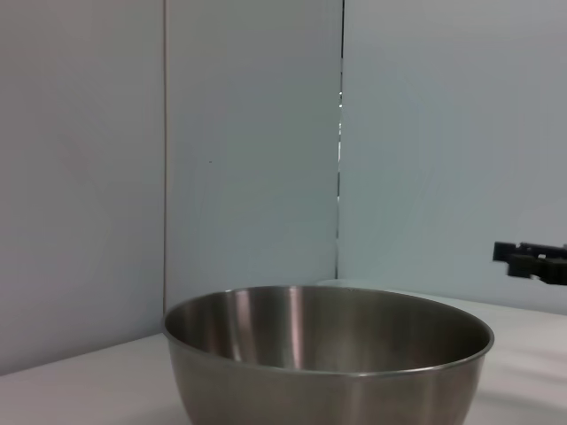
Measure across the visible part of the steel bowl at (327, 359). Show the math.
Physical size: about 17.7 cm
Edge pixels: (171, 355), (485, 355)
Size in the image = 485 - 171 = 314 px
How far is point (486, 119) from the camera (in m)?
0.812
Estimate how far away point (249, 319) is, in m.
0.425
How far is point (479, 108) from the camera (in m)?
0.817
